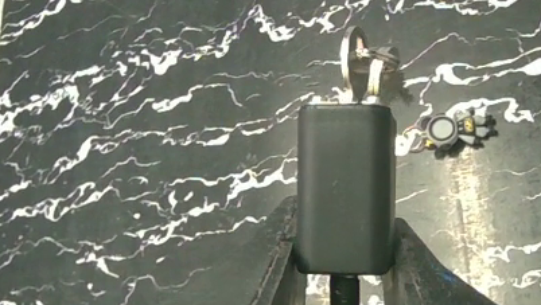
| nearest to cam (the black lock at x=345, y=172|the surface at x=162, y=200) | the black lock at x=345, y=172 |
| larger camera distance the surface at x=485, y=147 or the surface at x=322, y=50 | the surface at x=322, y=50 |
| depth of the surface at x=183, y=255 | 0.592 m |
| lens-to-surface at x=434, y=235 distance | 0.465 m |
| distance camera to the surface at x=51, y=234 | 0.697 m |
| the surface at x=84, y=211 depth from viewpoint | 0.680 m |
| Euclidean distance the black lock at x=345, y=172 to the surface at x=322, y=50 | 0.480 m |
